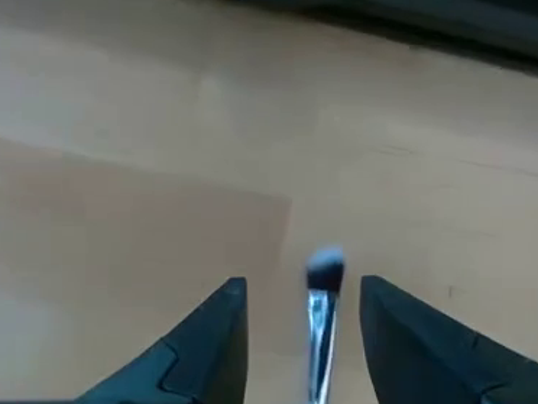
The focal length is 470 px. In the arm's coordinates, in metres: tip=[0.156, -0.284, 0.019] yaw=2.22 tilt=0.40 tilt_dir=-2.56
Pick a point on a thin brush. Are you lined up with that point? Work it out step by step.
Thin brush: pixel (317, 354)
Going straight down, the gripper lands at: (298, 287)
Gap right in the image ≈ 0.006 m
Gap up in the image ≈ -0.021 m
Image right, in the arm's axes = (cos(yaw), sin(yaw)) = (cos(2.22), sin(2.22)) = (-0.605, 0.797)
Image up, in the arm's axes = (-sin(yaw), cos(yaw)) = (-0.797, -0.605)
Move = gap right × image right + gap up × image up = 0.006 × (-0.605, 0.797) + (-0.021) × (-0.797, -0.605) = (0.013, 0.017) m
New position = tip + move = (0.156, -0.284) + (0.013, 0.017) = (0.169, -0.267) m
Distance to move = √(0.013² + 0.017²) = 0.021 m
Lined up (within 0.02 m)? 0.021 ≥ 0.02, so no
